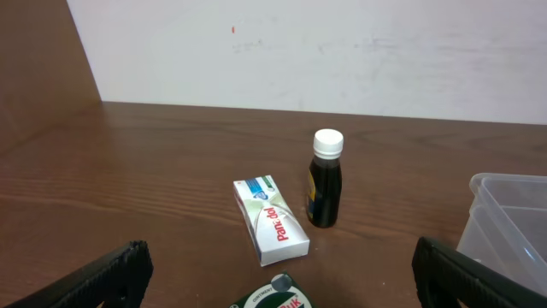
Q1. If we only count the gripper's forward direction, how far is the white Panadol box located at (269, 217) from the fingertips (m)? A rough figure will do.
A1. 0.16 m

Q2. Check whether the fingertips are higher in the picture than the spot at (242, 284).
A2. Yes

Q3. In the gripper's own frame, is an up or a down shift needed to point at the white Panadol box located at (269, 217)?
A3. Down

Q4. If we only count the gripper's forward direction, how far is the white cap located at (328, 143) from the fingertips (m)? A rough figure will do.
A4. 0.18 m

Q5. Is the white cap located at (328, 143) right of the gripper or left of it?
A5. Right

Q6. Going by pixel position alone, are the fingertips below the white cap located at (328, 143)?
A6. Yes

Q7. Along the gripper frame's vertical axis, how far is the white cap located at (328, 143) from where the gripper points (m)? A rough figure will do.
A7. Down 0.04 m

